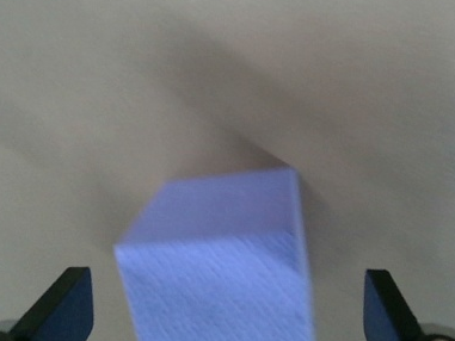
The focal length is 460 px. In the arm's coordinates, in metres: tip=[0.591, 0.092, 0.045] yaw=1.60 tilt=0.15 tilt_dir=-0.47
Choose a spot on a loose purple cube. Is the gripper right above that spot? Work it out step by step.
Loose purple cube: at (223, 297)
Going straight down, the gripper lands at: (227, 295)
Error right in the picture ≈ 0.000 m
Error up in the picture ≈ 0.005 m
Picture right, in the arm's axes = (cos(yaw), sin(yaw)) = (cos(1.60), sin(1.60)) = (-0.029, 1.000)
Picture up, in the arm's axes = (-sin(yaw), cos(yaw)) = (-1.000, -0.029)
Move = error right * picture right + error up * picture up = 0.000 * (-0.029, 1.000) + 0.005 * (-1.000, -0.029) = (-0.005, 0.000) m
New position = tip + move = (0.591, 0.092) + (-0.005, 0.000) = (0.586, 0.092) m
Distance to move = sqrt((-0.005)^2 + 0.000^2) = 0.005 m
Lined up (within 0.02 m)? 0.005 < 0.02, so yes
